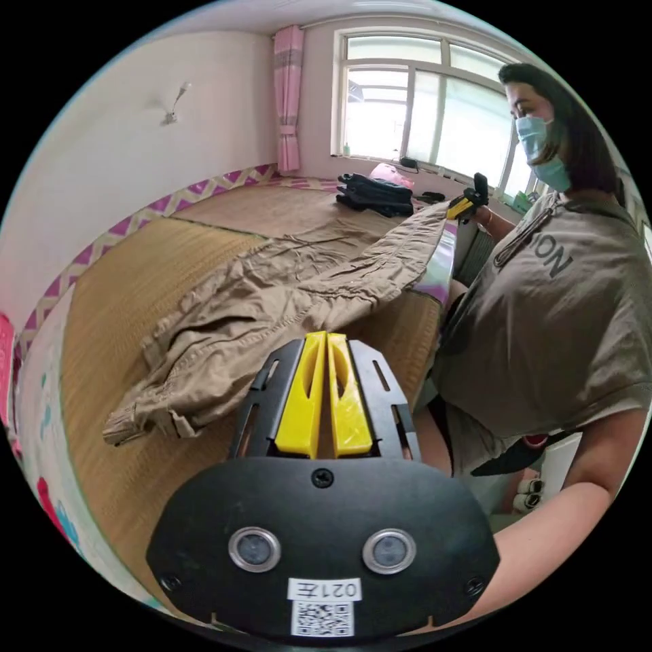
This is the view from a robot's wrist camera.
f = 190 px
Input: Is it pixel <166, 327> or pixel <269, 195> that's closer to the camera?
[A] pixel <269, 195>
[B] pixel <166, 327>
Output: [B] pixel <166, 327>
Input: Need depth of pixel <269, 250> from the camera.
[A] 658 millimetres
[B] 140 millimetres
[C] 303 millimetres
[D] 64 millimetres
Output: [A] 658 millimetres
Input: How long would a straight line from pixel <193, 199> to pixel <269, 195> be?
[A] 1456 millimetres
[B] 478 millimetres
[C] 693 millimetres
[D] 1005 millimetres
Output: [D] 1005 millimetres
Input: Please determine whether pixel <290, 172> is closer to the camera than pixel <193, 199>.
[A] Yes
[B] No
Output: [B] No
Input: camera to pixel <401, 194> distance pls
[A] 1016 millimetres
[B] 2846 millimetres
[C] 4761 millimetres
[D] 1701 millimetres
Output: [A] 1016 millimetres
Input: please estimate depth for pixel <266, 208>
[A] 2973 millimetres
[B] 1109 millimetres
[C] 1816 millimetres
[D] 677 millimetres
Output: [B] 1109 millimetres
